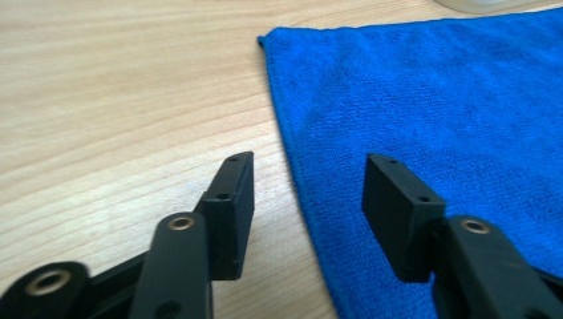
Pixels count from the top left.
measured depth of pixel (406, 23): 8 inches.
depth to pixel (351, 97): 6 inches.
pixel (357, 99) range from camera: 6 inches.
